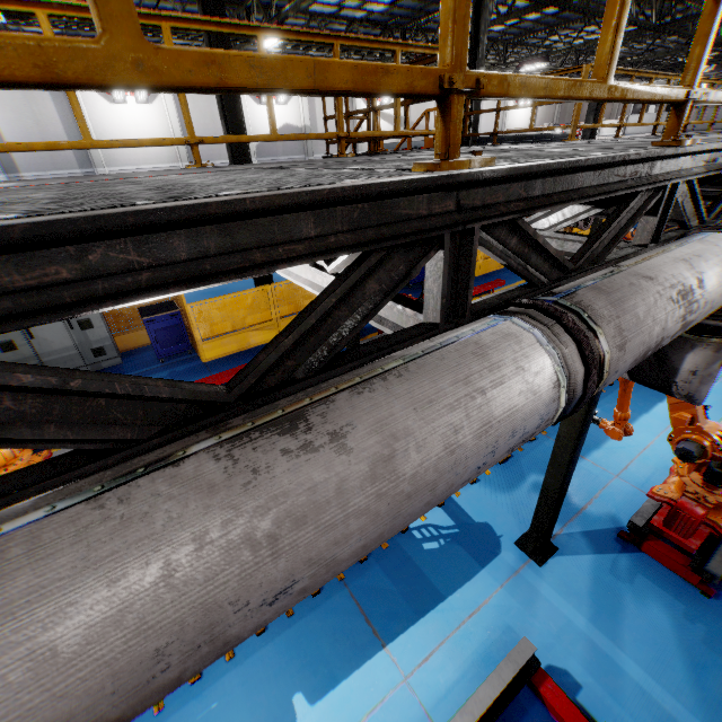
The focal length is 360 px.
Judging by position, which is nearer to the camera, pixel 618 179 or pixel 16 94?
pixel 618 179

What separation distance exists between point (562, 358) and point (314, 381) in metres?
0.89

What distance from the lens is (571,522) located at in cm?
465

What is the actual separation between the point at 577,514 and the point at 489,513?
113 centimetres

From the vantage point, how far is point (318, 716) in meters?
3.18

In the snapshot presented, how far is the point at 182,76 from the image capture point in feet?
2.68

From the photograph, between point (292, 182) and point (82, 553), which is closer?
point (82, 553)

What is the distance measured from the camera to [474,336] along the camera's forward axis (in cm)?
121

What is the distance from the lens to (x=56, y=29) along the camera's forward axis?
48.3 feet

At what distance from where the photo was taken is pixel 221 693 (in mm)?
3352

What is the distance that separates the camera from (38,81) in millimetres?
705

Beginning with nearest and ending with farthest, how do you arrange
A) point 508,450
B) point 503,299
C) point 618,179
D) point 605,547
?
point 508,450
point 503,299
point 618,179
point 605,547

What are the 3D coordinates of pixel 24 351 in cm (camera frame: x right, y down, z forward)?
(-726, -21, 778)

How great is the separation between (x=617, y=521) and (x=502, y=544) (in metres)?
1.57

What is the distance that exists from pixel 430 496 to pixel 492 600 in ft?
12.8

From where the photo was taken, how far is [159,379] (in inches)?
41.4

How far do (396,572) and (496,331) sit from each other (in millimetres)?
3931

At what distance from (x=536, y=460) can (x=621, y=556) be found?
5.15 feet

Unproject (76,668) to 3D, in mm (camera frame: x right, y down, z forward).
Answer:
(-458, 495, 581)

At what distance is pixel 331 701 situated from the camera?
3264 mm

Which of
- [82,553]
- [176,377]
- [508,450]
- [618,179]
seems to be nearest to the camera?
[82,553]

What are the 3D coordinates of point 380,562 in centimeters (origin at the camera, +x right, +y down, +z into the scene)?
(24, 242, 433)

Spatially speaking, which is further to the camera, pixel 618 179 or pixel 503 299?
pixel 618 179
